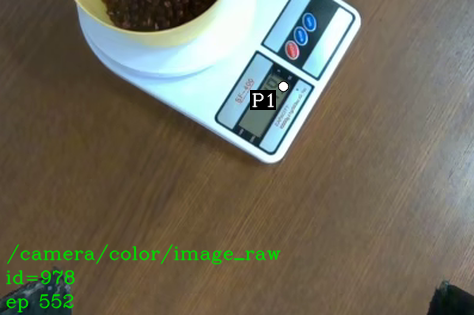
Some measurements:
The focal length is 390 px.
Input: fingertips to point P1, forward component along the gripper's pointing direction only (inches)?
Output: About 9.5 inches along the axis.
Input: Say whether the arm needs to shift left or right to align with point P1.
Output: Right!
